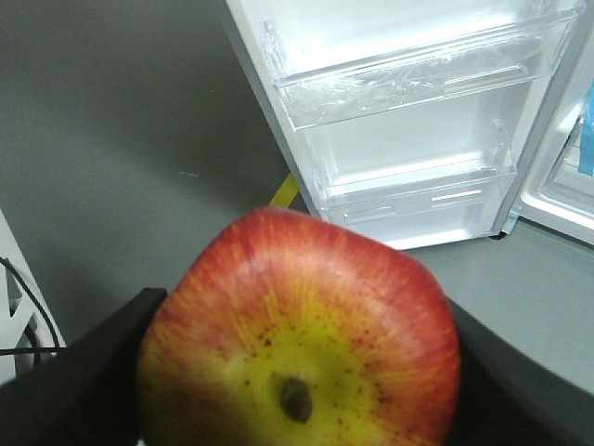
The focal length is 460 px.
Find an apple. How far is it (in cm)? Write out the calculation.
Pixel: (303, 334)
Edge pixels: (149, 326), (455, 326)
Size in the image = 455 − 149 = 306 px
Actual size ≈ 6.2 cm
Depth = focal length × actual size ÷ size in the image = 460 × 6.2 ÷ 306 = 9.3 cm
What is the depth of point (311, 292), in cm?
9.2
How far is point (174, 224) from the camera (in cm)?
129.0
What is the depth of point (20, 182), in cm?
155.9
